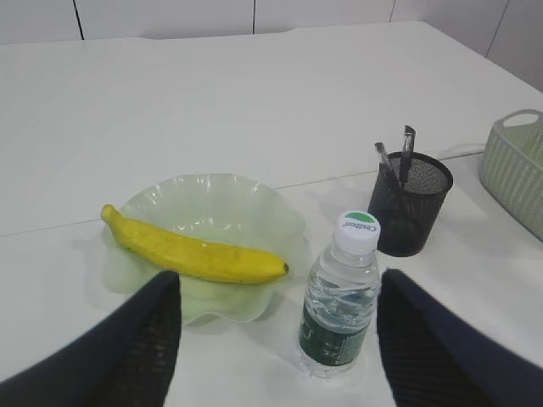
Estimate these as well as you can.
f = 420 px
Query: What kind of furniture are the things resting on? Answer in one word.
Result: Table
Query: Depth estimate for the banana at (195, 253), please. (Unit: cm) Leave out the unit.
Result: 45.9
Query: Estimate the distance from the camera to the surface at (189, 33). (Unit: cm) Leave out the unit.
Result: 104.0
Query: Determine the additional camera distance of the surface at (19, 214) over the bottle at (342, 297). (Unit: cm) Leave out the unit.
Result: 21.2
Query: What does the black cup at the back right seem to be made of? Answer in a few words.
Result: Metal mesh
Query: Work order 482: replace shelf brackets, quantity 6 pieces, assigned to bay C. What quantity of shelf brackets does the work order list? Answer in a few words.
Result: 6 pieces
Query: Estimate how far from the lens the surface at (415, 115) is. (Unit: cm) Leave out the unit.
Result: 80.7
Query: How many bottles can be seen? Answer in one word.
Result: One
